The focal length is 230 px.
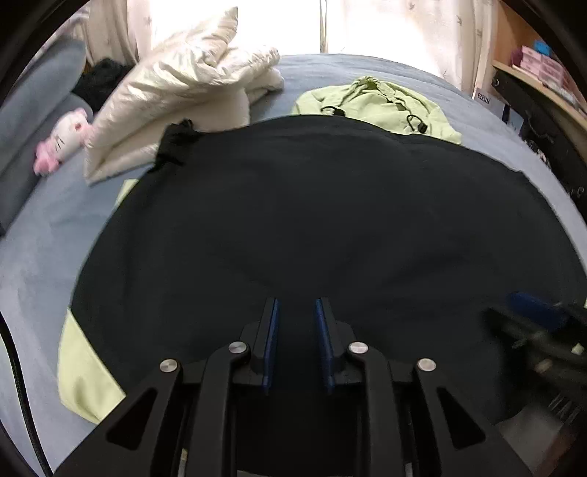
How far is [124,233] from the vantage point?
0.142m

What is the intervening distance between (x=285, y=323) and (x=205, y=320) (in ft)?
0.140

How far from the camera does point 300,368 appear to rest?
0.097 metres

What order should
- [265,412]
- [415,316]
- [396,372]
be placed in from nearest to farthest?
[396,372] < [265,412] < [415,316]

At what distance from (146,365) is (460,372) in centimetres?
17.7

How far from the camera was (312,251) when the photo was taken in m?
0.131

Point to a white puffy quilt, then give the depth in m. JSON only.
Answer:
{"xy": [183, 84], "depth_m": 0.166}

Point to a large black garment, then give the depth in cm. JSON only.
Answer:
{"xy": [312, 202], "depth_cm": 14.9}

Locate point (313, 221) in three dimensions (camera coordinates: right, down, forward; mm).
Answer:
(13, -17, 141)

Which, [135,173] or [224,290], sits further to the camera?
[135,173]

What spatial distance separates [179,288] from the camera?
11.9 cm

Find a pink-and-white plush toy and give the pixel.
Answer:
(62, 143)

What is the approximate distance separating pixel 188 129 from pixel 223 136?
44 mm

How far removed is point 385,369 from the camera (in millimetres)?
62

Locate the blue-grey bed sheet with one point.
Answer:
(37, 257)

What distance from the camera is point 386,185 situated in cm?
16.1

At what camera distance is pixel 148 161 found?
230 millimetres

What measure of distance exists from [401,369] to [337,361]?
2.4 cm

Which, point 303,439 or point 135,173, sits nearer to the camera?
point 303,439

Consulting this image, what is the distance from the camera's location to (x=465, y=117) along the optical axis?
0.336 meters

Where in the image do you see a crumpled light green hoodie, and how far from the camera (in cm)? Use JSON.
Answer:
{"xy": [378, 106], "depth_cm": 28.2}

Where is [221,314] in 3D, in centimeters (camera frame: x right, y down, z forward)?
(-3.8, 3.4, 11.2)

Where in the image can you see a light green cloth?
(84, 367)
